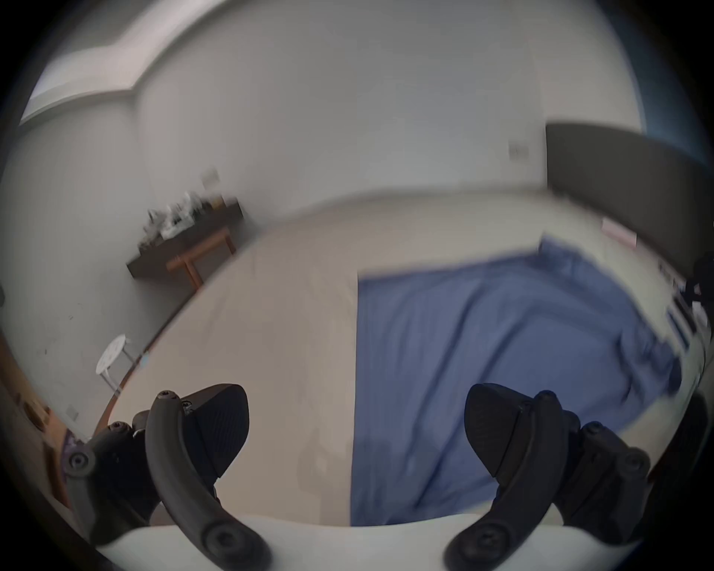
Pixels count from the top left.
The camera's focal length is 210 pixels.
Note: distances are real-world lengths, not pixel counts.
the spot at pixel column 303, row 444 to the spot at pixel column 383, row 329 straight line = 23.1 centimetres
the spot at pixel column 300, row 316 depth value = 45.0 centimetres
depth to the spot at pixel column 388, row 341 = 34.6 centimetres
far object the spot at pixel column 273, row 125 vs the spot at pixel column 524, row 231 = the spot at pixel column 273, row 125
